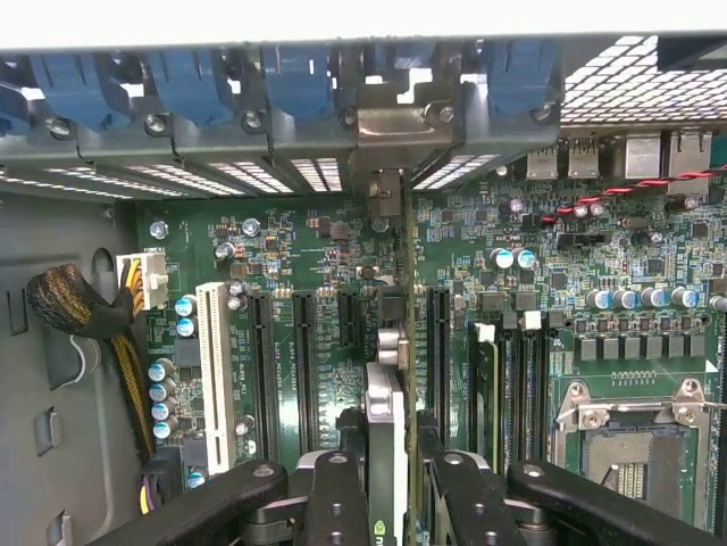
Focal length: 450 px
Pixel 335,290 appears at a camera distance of 8in.
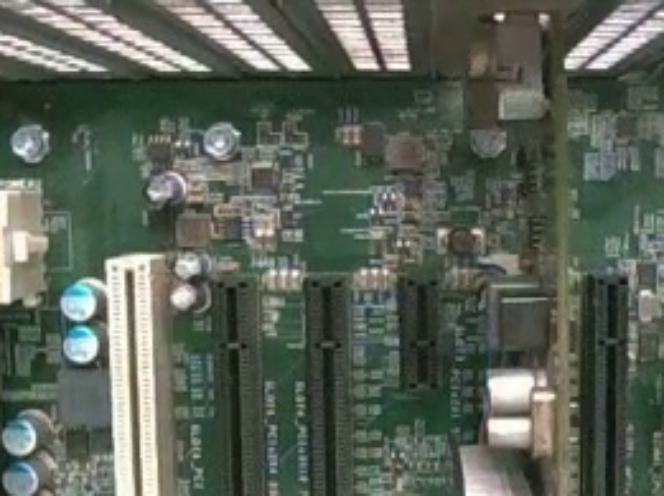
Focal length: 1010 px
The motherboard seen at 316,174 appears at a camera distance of 9in.
